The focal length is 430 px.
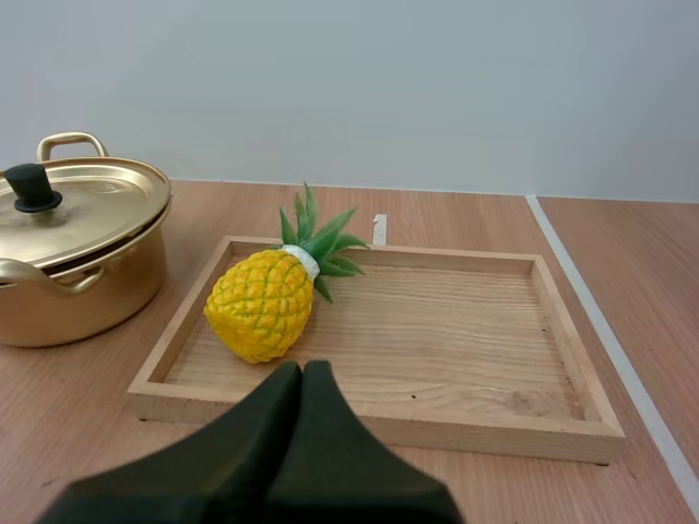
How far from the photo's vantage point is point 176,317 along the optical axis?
0.276 meters

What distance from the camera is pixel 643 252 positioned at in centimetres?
38.2

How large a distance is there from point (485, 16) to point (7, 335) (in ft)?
1.451

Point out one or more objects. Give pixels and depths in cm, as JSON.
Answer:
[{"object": "pineapple", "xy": [263, 307], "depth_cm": 23.3}, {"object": "pot", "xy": [66, 274], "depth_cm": 24.2}, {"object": "tray", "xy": [459, 340], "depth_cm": 28.3}]

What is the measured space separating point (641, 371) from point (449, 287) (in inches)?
5.36

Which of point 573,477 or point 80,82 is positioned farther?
point 80,82

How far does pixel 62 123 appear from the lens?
46.8cm

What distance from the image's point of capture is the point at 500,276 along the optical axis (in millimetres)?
338

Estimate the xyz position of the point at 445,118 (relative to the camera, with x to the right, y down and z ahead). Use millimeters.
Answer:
(94, -151, 429)

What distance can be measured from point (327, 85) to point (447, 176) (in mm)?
160

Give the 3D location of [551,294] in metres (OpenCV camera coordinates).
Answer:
(0.141, 0.020, 0.298)

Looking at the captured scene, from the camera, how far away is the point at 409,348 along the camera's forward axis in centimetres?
27.8

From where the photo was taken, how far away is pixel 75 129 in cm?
47.0

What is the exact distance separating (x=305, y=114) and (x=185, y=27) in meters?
0.135

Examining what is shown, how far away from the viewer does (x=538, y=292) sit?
0.318 m

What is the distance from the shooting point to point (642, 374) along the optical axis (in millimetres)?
271

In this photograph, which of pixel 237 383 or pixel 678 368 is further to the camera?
pixel 678 368

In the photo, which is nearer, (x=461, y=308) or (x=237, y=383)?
(x=237, y=383)
